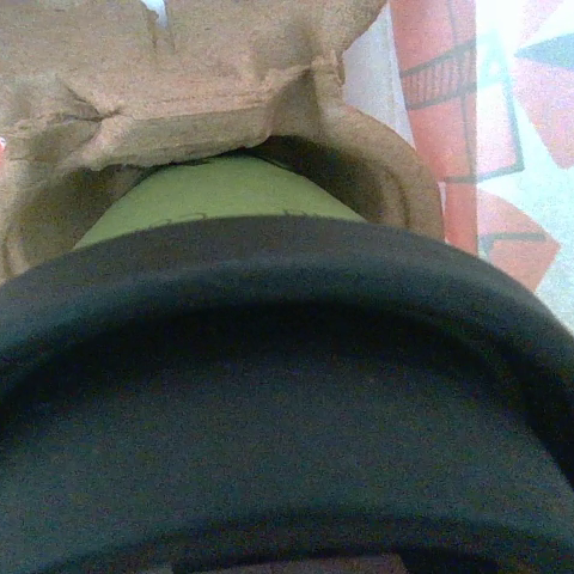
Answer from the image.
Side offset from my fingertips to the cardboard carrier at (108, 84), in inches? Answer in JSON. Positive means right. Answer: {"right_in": -1.4}
